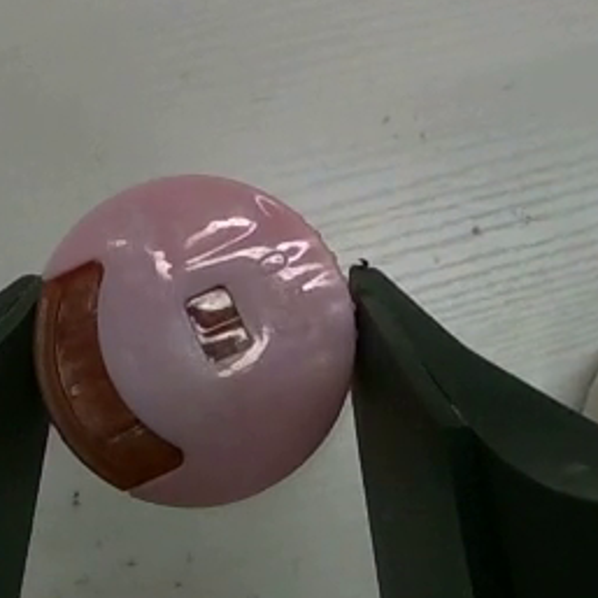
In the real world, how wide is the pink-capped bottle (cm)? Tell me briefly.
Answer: The pink-capped bottle measures 4.6 cm across.
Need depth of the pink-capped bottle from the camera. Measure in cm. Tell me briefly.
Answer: The distance between the lens and the pink-capped bottle is 12.9 cm.
